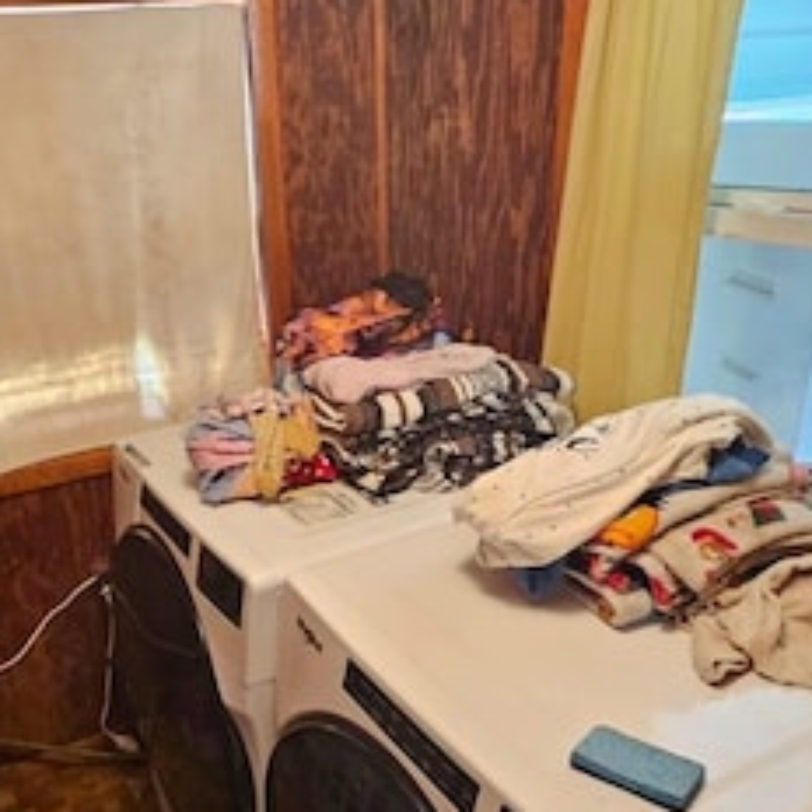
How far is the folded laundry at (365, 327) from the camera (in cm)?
191.2
